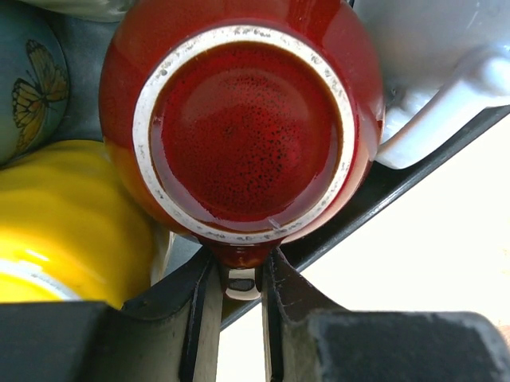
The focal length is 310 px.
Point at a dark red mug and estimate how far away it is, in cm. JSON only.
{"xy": [241, 107], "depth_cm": 8.5}
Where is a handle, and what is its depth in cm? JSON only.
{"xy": [479, 83], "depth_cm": 8.3}
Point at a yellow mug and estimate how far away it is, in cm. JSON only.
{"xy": [78, 240], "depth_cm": 9.2}
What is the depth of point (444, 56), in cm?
9.1
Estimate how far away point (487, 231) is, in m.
0.202
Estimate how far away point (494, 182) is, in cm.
18.8
